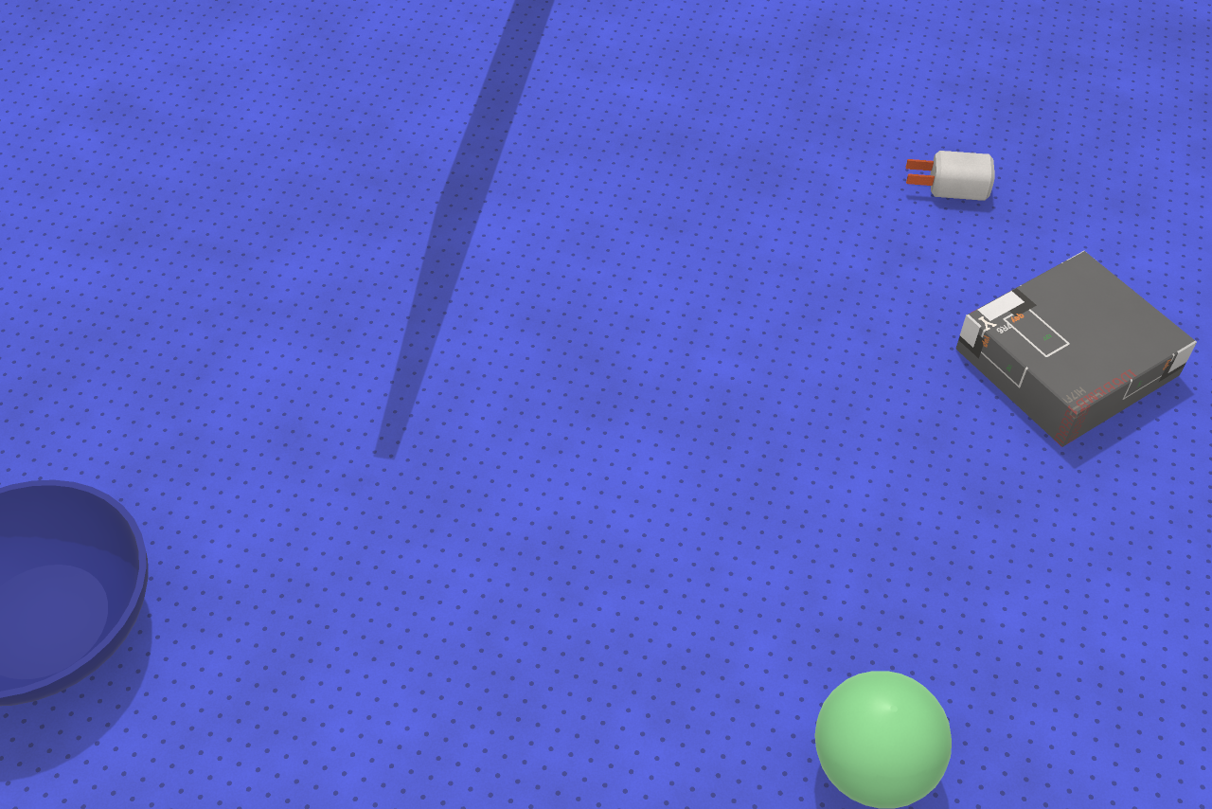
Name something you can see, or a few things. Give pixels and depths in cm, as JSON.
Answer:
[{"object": "ball", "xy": [882, 739], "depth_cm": 51.8}, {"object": "box", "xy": [1074, 347], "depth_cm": 67.2}]

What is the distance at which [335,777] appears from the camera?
0.562 meters

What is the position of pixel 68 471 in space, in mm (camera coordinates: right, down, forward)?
(-261, 32, 659)

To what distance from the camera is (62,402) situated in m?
0.686

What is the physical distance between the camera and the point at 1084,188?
0.785 meters

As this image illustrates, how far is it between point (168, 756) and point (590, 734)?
0.581 feet

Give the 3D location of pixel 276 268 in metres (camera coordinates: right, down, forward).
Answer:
(-0.181, -0.075, 0.744)

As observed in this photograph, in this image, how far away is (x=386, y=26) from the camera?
881 mm

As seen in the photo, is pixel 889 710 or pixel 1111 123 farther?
pixel 1111 123

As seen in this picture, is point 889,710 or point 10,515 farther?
point 10,515

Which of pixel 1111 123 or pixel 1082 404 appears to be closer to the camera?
pixel 1082 404

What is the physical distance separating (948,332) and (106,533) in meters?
0.431

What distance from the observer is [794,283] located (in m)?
0.737

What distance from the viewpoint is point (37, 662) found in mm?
590

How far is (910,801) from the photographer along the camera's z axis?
1.735 feet

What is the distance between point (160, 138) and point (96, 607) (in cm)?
32.5

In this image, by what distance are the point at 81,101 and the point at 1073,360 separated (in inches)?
23.61

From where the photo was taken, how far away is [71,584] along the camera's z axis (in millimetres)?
615
